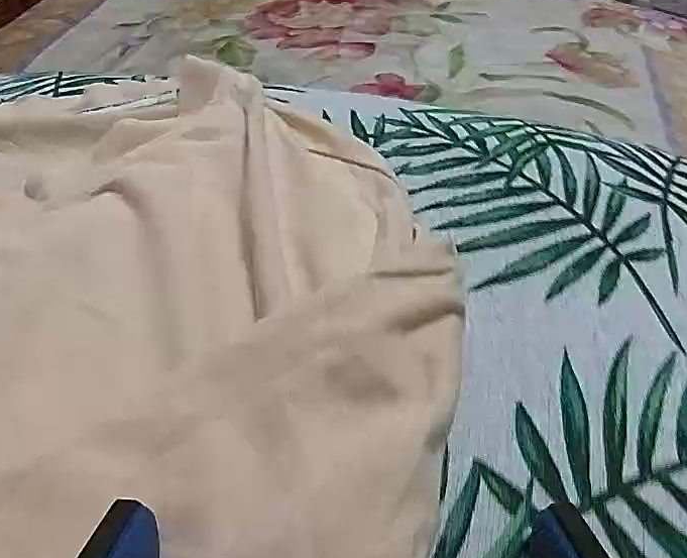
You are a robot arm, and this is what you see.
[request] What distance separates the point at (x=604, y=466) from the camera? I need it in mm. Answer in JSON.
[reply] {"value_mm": 126}
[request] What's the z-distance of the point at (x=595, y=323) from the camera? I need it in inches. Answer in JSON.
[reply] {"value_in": 6.1}
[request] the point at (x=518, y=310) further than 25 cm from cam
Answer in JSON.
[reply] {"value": false}
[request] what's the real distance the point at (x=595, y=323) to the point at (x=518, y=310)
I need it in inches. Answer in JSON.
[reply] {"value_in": 0.8}
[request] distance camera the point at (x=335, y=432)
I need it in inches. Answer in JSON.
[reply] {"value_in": 5.1}
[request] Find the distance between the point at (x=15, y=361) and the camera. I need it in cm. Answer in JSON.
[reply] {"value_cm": 14.4}
